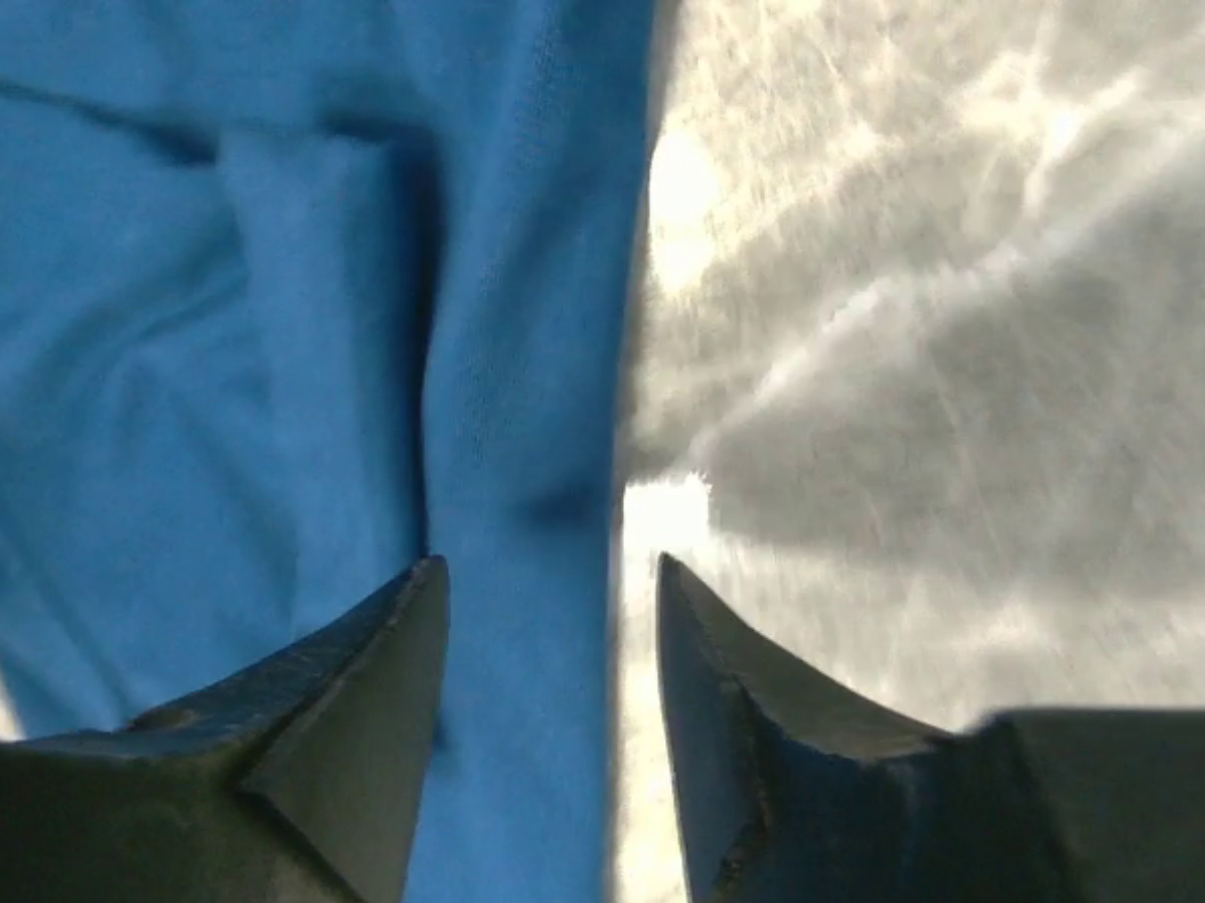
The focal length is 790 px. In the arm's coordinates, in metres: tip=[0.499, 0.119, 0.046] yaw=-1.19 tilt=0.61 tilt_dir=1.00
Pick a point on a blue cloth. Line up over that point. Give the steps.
Blue cloth: pixel (272, 270)
Spot straight below the gripper: (591, 530)
Error right in the image ≈ -0.061 m
Error up in the image ≈ 0.053 m
Image right, in the arm's axes = (cos(yaw), sin(yaw)) = (cos(-1.19), sin(-1.19)) = (0.372, -0.928)
Image up, in the arm's axes = (-sin(yaw), cos(yaw)) = (0.928, 0.372)
Move = error right × image right + error up × image up = -0.061 × (0.372, -0.928) + 0.053 × (0.928, 0.372) = (0.026, 0.076) m
Goal = tip + move = (0.499, 0.119) + (0.026, 0.076) = (0.525, 0.195) m
Length of the move = √(0.026² + 0.076²) = 0.080 m
Lined up before the move (within 0.02 m)? 0.080 ≥ 0.02, so no
